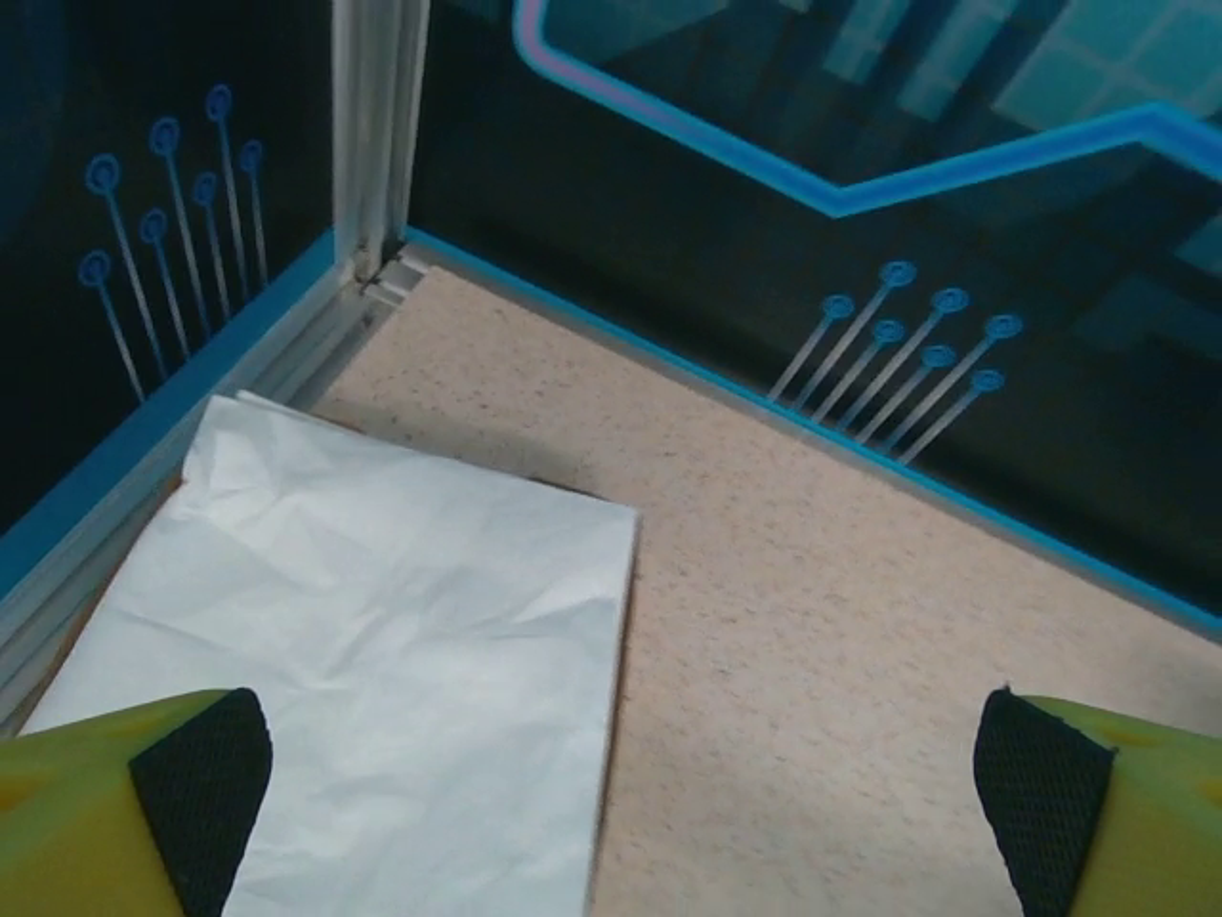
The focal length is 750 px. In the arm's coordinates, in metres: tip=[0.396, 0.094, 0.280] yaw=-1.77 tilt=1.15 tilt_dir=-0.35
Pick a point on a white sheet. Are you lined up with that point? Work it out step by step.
White sheet: at (417, 610)
Spot straight below the gripper: below the picture
Error right in the picture ≈ -0.023 m
Error up in the picture ≈ 0.110 m
Picture right, in the arm's axes = (cos(yaw), sin(yaw)) = (cos(-1.77), sin(-1.77)) = (-0.198, -0.980)
Picture up, in the arm's axes = (-sin(yaw), cos(yaw)) = (0.980, -0.198)
Move = error right × picture right + error up × picture up = -0.023 × (-0.198, -0.980) + 0.110 × (0.980, -0.198) = (0.112, 0.001) m
Goal = tip + move = (0.396, 0.094) + (0.112, 0.001) = (0.508, 0.095) m
Length of the move = √(0.112² + 0.001²) = 0.112 m
Lined up (within 0.02 m)? 0.112 ≥ 0.02, so no
